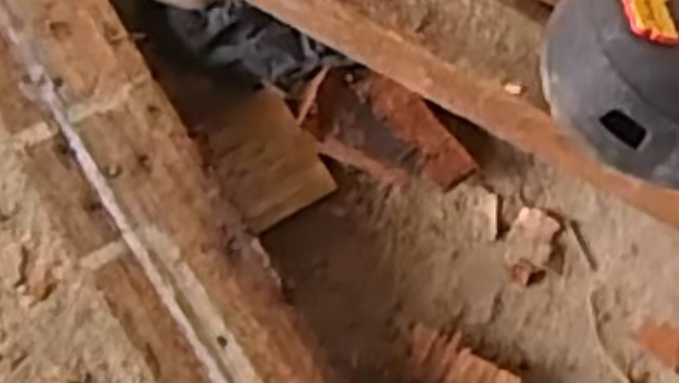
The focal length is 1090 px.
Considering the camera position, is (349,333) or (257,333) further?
(349,333)

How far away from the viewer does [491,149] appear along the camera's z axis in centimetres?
49.6

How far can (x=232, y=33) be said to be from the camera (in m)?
0.486

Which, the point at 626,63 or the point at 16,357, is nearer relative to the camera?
the point at 626,63

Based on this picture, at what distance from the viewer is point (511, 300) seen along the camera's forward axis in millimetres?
485

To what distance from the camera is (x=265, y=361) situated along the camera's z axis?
43.2 cm

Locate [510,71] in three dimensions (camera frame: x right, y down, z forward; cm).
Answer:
(7.0, -4.9, 45.1)

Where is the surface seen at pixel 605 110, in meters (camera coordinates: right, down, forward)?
(0.097, -0.029, 0.400)

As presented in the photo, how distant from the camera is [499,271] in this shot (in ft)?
1.602

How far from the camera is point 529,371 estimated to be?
0.476 meters

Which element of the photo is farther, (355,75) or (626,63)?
(355,75)

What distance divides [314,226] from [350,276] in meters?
0.028

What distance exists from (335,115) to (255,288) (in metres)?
0.091

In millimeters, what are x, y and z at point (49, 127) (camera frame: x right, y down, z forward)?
(-118, -26, 449)

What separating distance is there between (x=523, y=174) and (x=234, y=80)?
5.39 inches

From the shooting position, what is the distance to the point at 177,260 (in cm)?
44.0

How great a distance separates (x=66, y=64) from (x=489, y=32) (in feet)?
0.574

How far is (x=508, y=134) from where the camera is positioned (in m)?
0.480

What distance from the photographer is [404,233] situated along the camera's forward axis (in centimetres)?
49.5

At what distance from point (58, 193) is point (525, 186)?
0.668ft

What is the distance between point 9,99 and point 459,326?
21.2 centimetres
